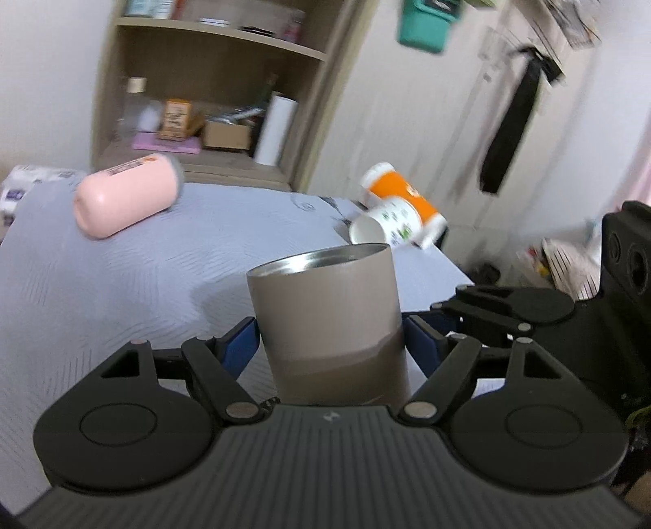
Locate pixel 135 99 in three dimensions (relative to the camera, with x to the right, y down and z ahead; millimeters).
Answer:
(-471, -370, 556)

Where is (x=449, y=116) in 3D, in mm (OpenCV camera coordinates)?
(317, -358, 700)

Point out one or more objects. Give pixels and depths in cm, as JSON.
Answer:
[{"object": "orange paper cup", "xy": [394, 184], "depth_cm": 44.7}, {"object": "pale blue quilted table cover", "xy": [143, 265], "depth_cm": 22.1}, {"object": "pink capsule-shaped bottle", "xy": [126, 195], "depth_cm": 22.3}, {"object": "taupe metal tumbler", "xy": [326, 309], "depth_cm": 11.7}, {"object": "white printed paper cup", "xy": [387, 224], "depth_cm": 34.6}]

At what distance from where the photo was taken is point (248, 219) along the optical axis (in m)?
0.34

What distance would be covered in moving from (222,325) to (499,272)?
1353mm

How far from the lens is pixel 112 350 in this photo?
0.15m

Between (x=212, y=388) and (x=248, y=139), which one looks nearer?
(x=212, y=388)

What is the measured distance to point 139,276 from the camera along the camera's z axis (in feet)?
0.69

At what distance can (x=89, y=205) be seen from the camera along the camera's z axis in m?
0.19

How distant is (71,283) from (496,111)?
3.334 ft

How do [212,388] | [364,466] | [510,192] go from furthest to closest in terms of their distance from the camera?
[510,192] → [212,388] → [364,466]

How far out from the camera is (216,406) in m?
0.06

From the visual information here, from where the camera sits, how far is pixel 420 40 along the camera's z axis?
0.52 m

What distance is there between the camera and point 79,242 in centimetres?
20.5

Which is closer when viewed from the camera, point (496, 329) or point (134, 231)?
point (496, 329)

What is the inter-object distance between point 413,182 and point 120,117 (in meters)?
0.80

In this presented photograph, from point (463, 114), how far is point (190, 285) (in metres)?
0.79

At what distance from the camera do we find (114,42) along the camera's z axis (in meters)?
0.37
